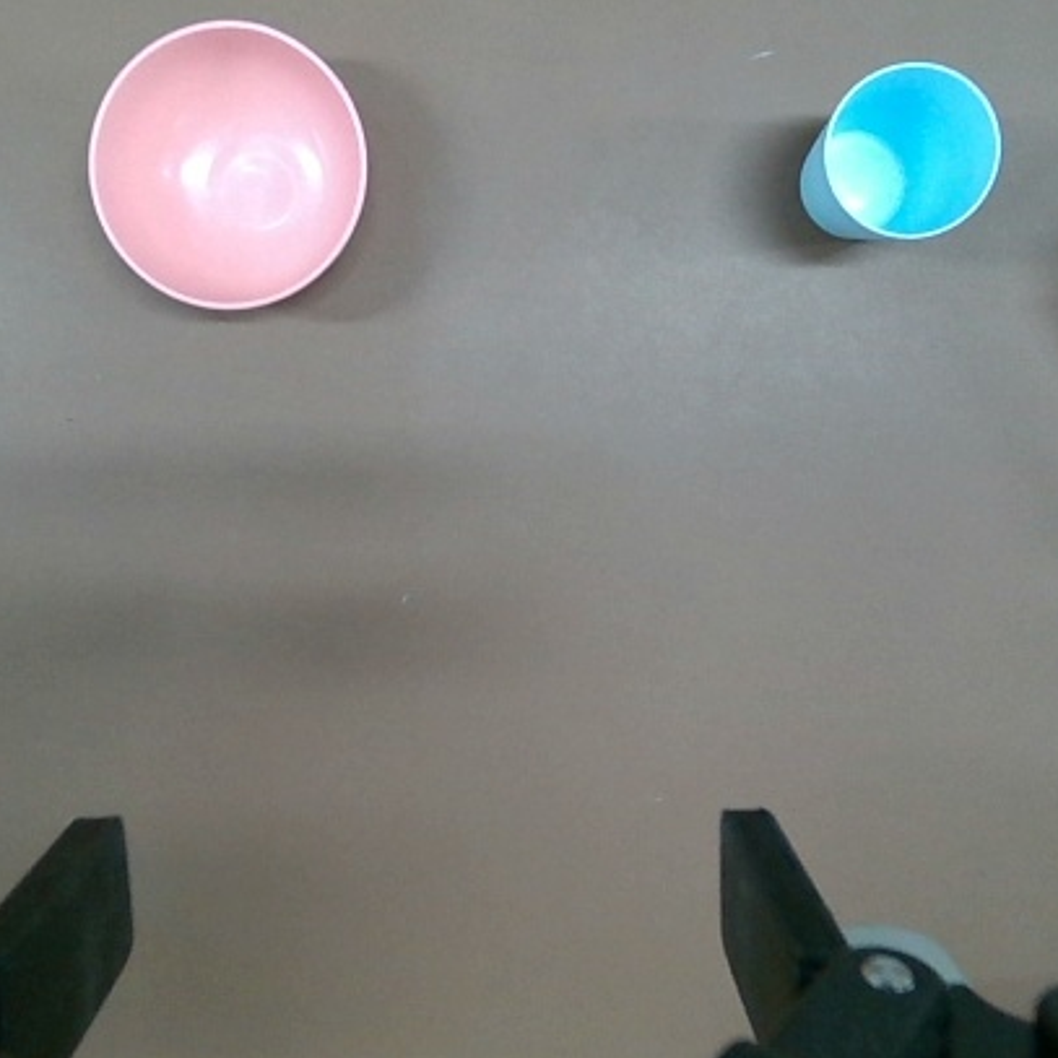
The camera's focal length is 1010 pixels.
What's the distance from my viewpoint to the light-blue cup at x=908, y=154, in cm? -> I'd say 50.1 cm.
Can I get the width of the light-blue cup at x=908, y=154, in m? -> My estimate is 0.080 m.
